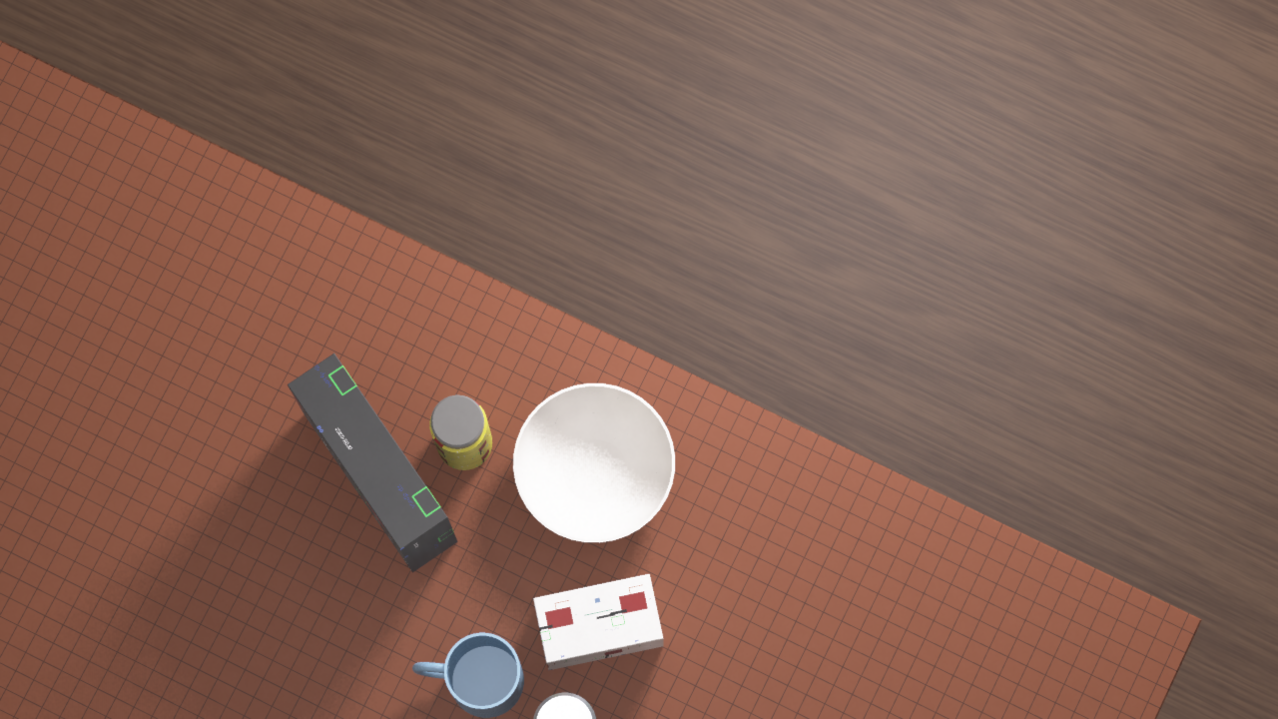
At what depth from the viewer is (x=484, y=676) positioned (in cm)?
340.9

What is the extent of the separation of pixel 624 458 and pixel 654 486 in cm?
5.0

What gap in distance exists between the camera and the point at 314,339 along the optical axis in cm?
349.2

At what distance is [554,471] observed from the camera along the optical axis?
345.4 cm

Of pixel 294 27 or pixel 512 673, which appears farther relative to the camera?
pixel 294 27

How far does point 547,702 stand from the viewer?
328.4 centimetres

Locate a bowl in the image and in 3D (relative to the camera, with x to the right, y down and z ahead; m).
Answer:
(594,462), at (-0.048, 0.112, 3.457)

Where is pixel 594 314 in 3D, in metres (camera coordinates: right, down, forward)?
(-0.060, -0.061, 4.264)

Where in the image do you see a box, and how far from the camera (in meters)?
(598, 622), 3.356 meters

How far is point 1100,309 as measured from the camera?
4.26 metres

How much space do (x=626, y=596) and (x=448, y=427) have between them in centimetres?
25.9

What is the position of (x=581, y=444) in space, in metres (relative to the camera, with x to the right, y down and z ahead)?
(-0.062, 0.093, 3.461)

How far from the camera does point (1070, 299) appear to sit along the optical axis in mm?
4263

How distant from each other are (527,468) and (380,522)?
0.626 feet

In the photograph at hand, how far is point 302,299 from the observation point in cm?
350.2

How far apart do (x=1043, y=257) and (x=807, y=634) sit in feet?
3.36

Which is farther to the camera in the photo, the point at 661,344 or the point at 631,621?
the point at 661,344

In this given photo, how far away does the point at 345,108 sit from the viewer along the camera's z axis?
4.33 m
